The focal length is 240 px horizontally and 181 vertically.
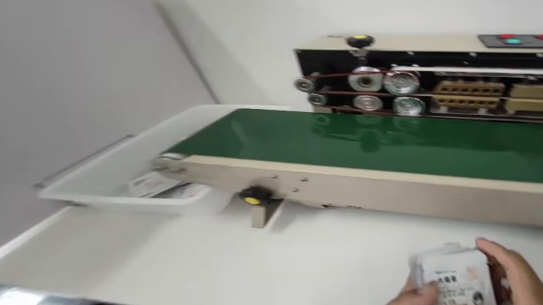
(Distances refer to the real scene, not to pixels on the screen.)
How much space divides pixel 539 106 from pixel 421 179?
230 mm

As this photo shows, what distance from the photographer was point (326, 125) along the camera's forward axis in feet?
1.392

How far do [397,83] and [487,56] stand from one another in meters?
0.138

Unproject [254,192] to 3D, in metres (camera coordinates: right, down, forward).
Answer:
(-0.016, 0.063, 0.352)

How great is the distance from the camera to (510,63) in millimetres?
214

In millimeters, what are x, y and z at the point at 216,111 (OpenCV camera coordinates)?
(-109, -117, 605)

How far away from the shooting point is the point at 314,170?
0.923ft

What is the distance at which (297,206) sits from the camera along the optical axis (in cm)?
41.2

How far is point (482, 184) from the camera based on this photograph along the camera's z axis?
18.5 centimetres

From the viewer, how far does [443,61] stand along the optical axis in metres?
0.264

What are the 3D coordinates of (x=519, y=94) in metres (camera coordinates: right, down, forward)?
(0.307, -0.092, 0.211)

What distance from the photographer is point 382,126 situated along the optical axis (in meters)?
0.375

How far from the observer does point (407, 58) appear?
0.975ft

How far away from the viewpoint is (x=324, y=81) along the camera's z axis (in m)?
0.398
